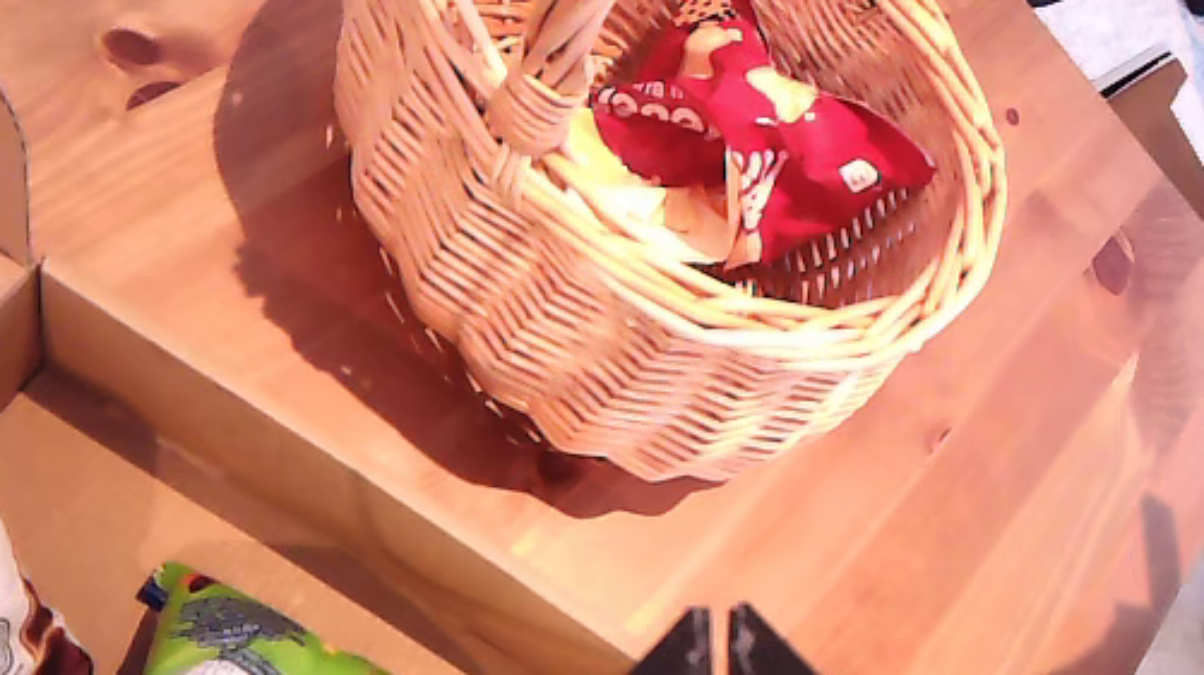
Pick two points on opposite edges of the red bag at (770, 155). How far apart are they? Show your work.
Physical span ≈ 9.3 cm
Edges: (654, 42), (845, 228)
Apparent span = √((845 - 654)² + (228 - 42)²) = 267 px
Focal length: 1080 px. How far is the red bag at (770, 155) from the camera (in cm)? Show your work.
Distance = focal length · physical span / apparent span = 1080 · 9.3 / 267 = 37.6 cm
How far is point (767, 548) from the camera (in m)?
0.407
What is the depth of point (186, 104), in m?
0.356
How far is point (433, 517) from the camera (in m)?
0.286
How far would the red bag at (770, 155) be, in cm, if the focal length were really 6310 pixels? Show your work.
Distance = focal length · physical span / apparent span = 6310 · 9.3 / 267 = 219.8 cm
